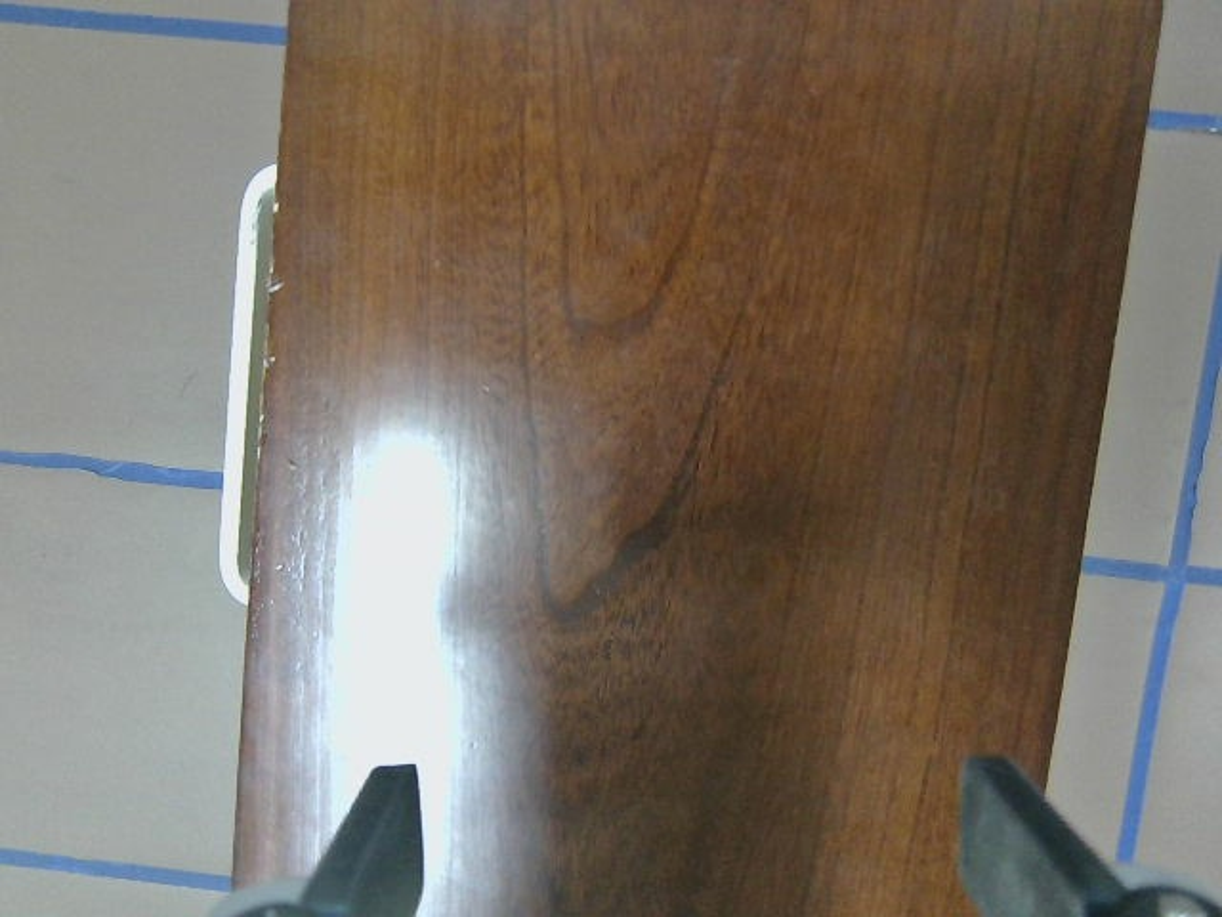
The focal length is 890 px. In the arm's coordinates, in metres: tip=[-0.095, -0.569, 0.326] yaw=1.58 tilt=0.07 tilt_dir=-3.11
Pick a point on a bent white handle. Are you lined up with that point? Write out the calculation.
Bent white handle: at (235, 438)
Spot straight below the gripper: (659, 627)
Error right in the picture ≈ -0.216 m
Error up in the picture ≈ 0.061 m
Picture right, in the arm's axes = (cos(yaw), sin(yaw)) = (cos(1.58), sin(1.58)) = (-0.009, 1.000)
Picture up, in the arm's axes = (-sin(yaw), cos(yaw)) = (-1.000, -0.009)
Move = error right * picture right + error up * picture up = -0.216 * (-0.009, 1.000) + 0.061 * (-1.000, -0.009) = (-0.059, -0.217) m
New position = tip + move = (-0.095, -0.569) + (-0.059, -0.217) = (-0.154, -0.786) m
Length of the move = sqrt((-0.059)^2 + (-0.217)^2) = 0.225 m
Lined up (within 0.02 m)? 0.225 >= 0.02, so no
